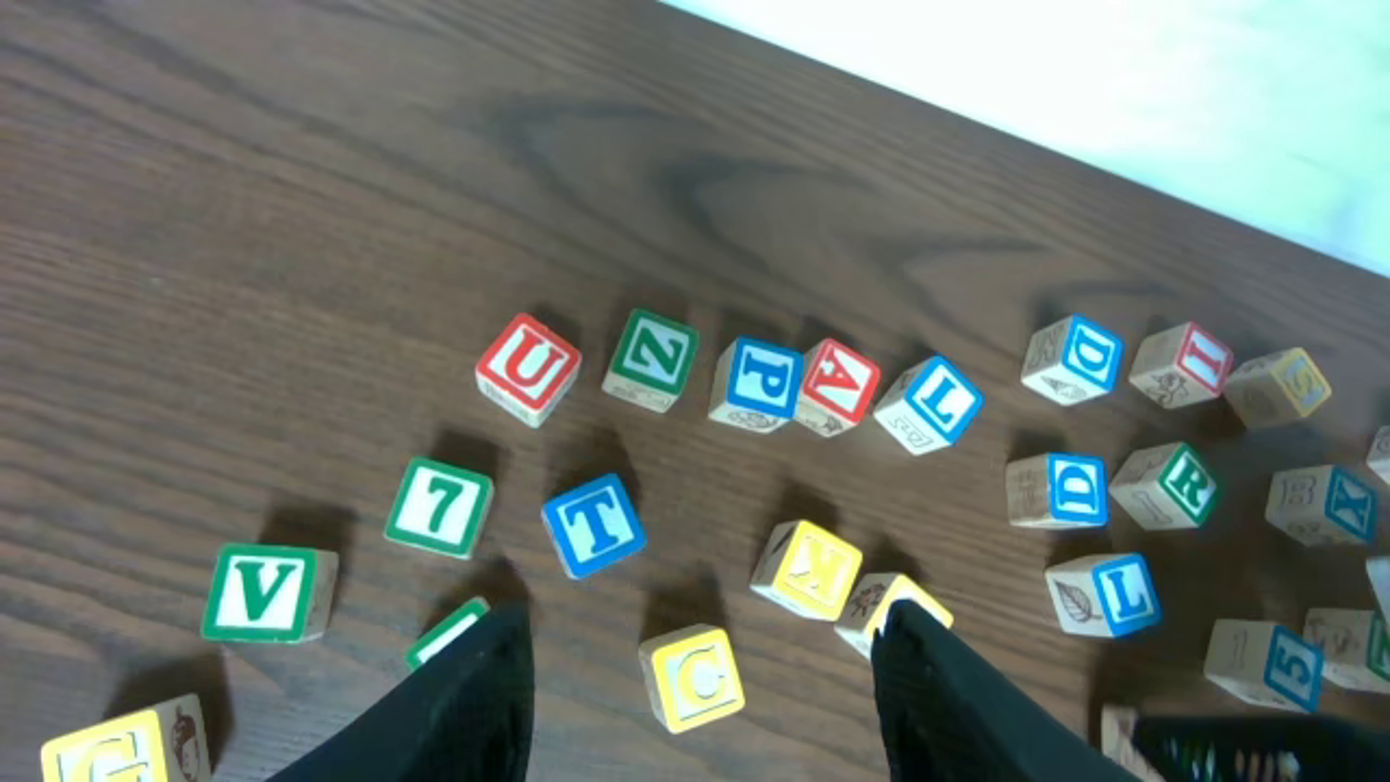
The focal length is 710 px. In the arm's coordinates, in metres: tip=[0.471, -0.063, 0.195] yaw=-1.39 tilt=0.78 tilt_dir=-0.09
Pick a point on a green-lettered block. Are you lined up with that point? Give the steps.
Green-lettered block: pixel (437, 520)
Where the gripper would land if lowered straight down: (564, 614)
Gap right in the image ≈ -0.049 m
Gap up in the image ≈ 0.032 m
Image right, in the arm's axes = (cos(yaw), sin(yaw)) = (cos(-1.39), sin(-1.39)) = (0.180, -0.984)
Image up, in the arm's axes = (-sin(yaw), cos(yaw)) = (0.984, 0.180)
Move = gap right × image right + gap up × image up = -0.049 × (0.180, -0.984) + 0.032 × (0.984, 0.180) = (0.023, 0.054) m
New position = tip + move = (0.471, -0.063) + (0.023, 0.054) = (0.494, -0.009) m
Length of the move = √(0.023² + 0.054²) = 0.059 m
Lined up (within 0.02 m)? 0.059 ≥ 0.02, so no
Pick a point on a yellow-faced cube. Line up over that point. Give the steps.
Yellow-faced cube: pixel (687, 654)
Where the gripper would land if lowered straight down: (564, 614)
Gap right in the image ≈ 0.042 m
Gap up in the image ≈ -0.013 m
Image right, in the arm's axes = (cos(yaw), sin(yaw)) = (cos(-1.39), sin(-1.39)) = (0.180, -0.984)
Image up, in the arm's axes = (-sin(yaw), cos(yaw)) = (0.984, 0.180)
Move = gap right × image right + gap up × image up = 0.042 × (0.180, -0.984) + (-0.013) × (0.984, 0.180) = (-0.005, -0.044) m
New position = tip + move = (0.471, -0.063) + (-0.005, -0.044) = (0.466, -0.107) m
Length of the move = √((-0.005)² + (-0.044)²) = 0.044 m
Lined up to begin with (within 0.02 m)? 0.044 ≥ 0.02, so no
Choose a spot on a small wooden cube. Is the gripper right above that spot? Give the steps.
Small wooden cube: pixel (1262, 661)
Where the gripper would land if lowered straight down: (564, 614)
Gap right in the image ≈ 0.314 m
Gap up in the image ≈ -0.018 m
Image right, in the arm's axes = (cos(yaw), sin(yaw)) = (cos(-1.39), sin(-1.39)) = (0.180, -0.984)
Image up, in the arm's axes = (-sin(yaw), cos(yaw)) = (0.984, 0.180)
Move = gap right × image right + gap up × image up = 0.314 × (0.180, -0.984) + (-0.018) × (0.984, 0.180) = (0.039, -0.312) m
New position = tip + move = (0.471, -0.063) + (0.039, -0.312) = (0.510, -0.375) m
Length of the move = √(0.039² + (-0.312)²) = 0.314 m
Lined up (within 0.02 m)? 0.314 ≥ 0.02, so no
